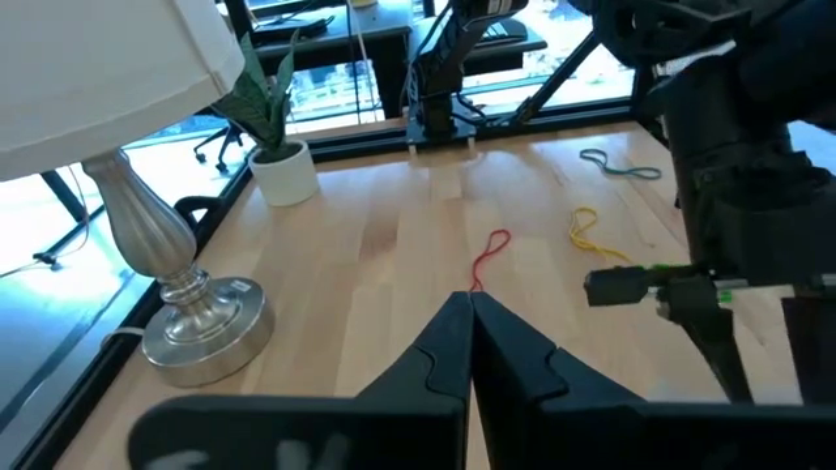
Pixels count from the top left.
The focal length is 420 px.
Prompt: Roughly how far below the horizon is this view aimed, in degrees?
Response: 35°.

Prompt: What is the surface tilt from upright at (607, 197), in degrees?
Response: 90°.

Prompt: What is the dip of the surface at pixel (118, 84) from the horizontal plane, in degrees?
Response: 74°.

